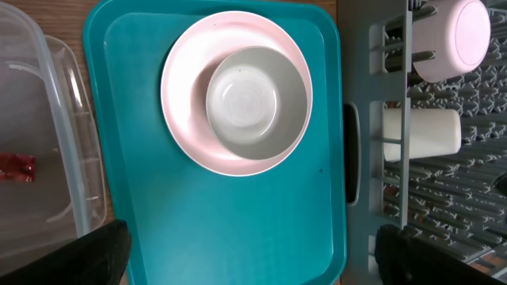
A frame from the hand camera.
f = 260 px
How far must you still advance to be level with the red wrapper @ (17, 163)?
11.9 centimetres
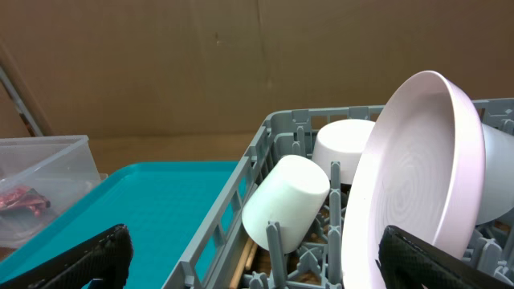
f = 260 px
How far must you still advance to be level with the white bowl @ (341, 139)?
24.3 centimetres
